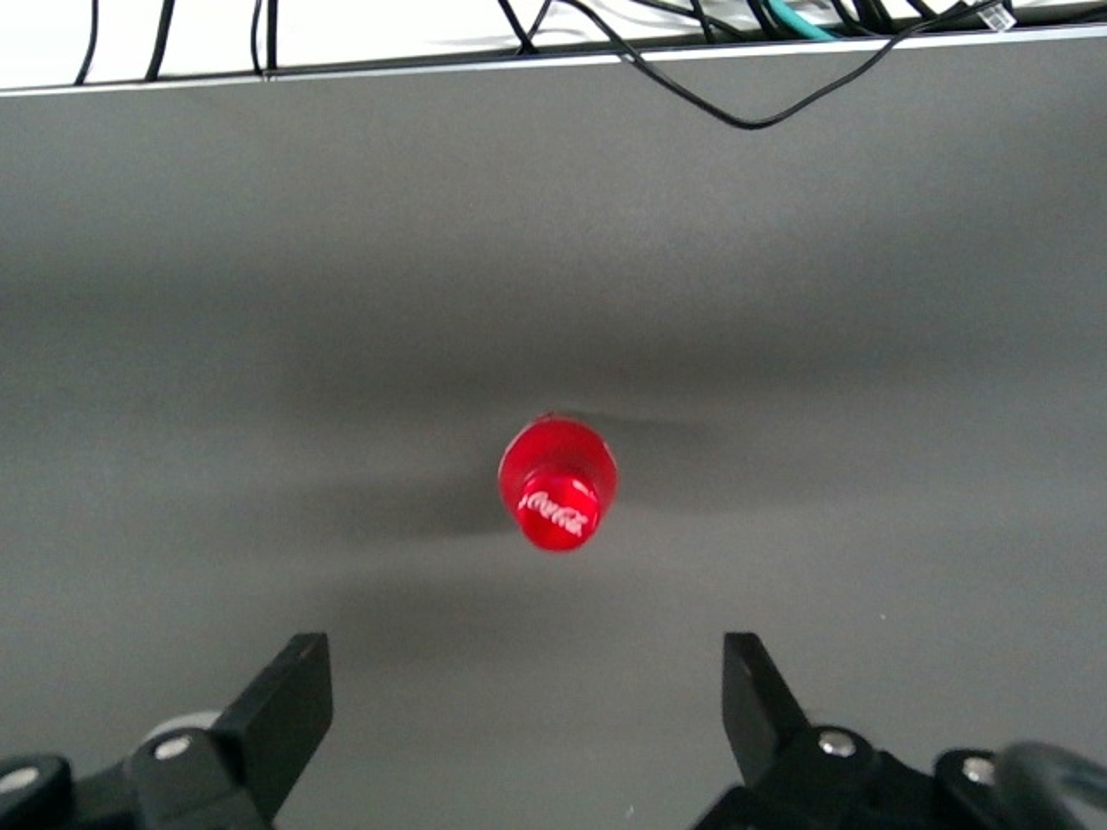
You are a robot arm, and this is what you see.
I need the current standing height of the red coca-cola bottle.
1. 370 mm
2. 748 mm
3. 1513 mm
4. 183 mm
4
